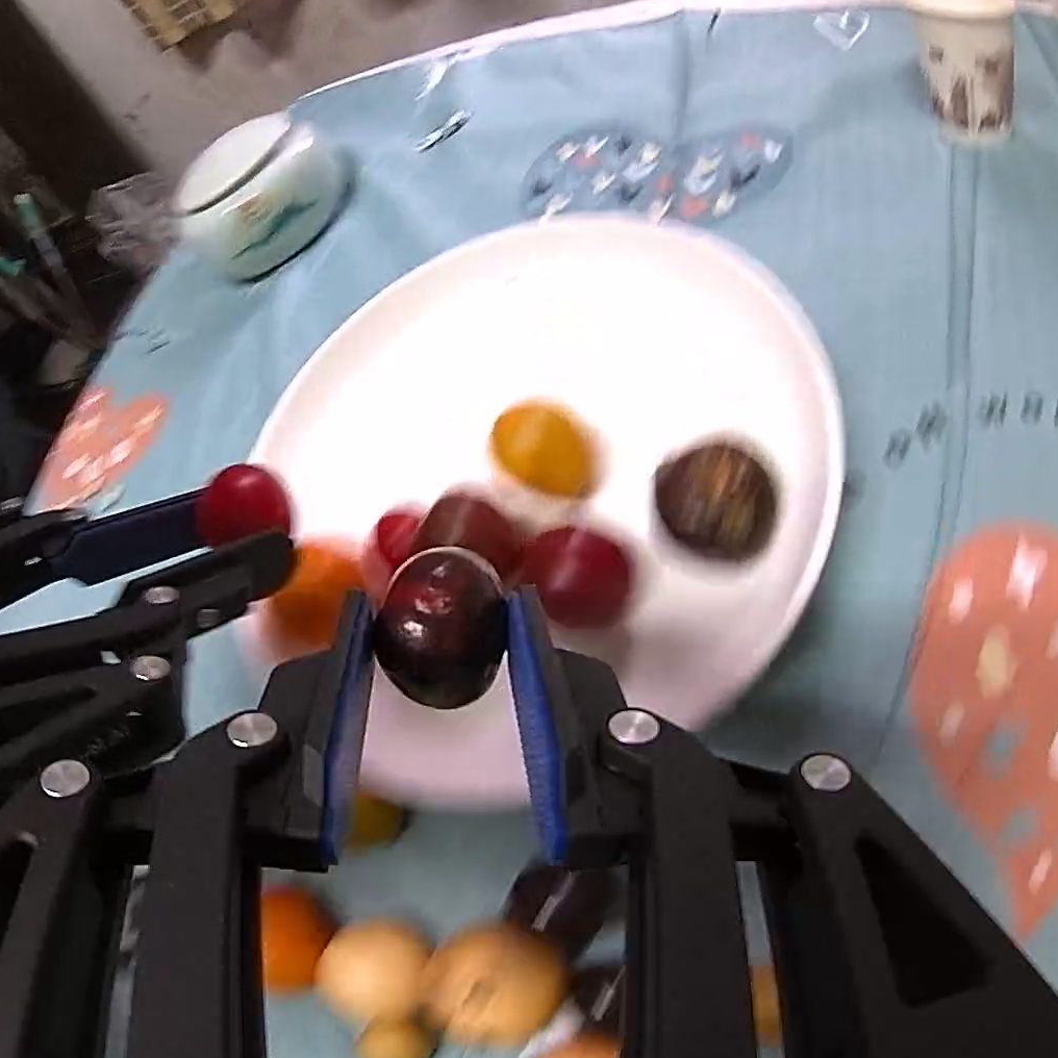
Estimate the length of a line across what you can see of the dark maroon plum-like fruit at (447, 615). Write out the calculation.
True size ≈ 3.0 cm
Edge pixels: (413, 700), (472, 555)
Size in the image = √((472 − 413)² + (700 − 555)²) = 157 px
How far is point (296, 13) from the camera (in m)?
0.979
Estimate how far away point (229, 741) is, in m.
0.073
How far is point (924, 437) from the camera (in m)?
0.191
